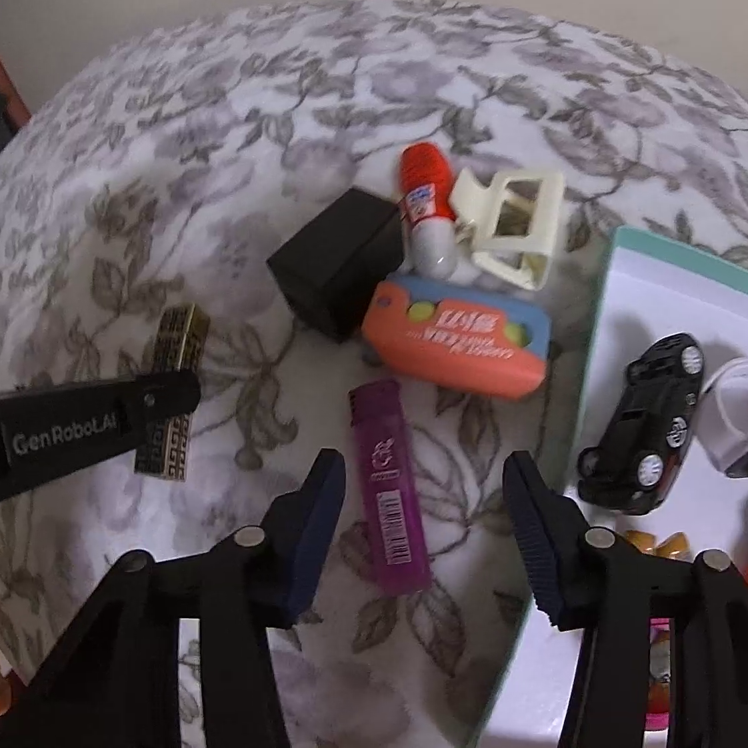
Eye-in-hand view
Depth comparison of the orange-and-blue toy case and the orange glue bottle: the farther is the orange glue bottle.
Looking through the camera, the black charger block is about 14.2 centimeters away.
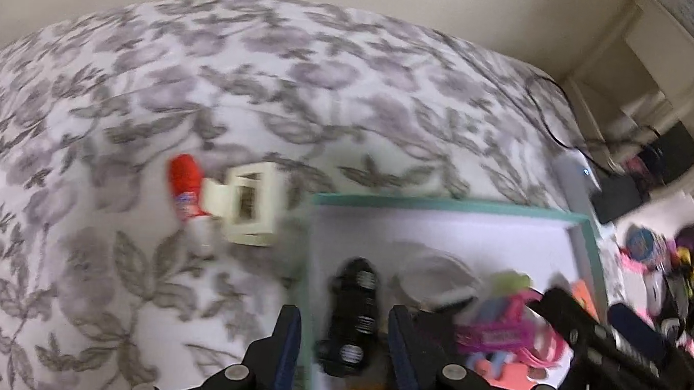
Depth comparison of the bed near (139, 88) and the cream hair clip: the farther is the bed.
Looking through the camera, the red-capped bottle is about 19.1 centimeters away.
